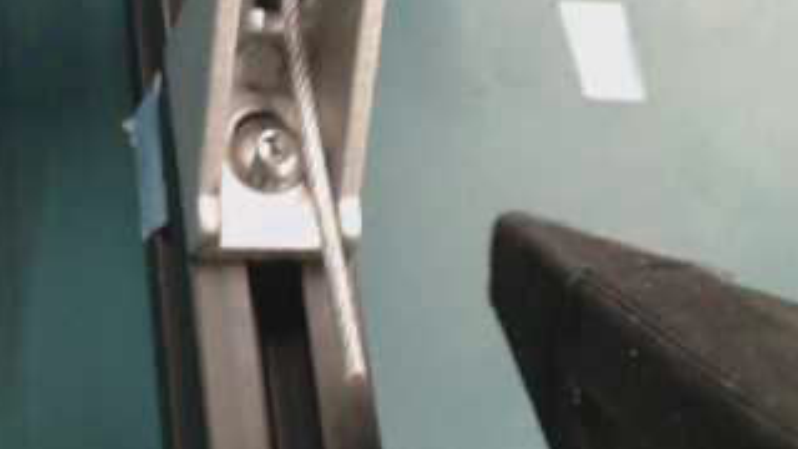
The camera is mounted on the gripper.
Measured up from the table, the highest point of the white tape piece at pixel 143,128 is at 28 mm.
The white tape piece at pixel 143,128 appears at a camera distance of 193 mm.
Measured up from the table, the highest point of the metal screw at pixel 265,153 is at 41 mm.
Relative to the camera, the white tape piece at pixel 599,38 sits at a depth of 246 mm.
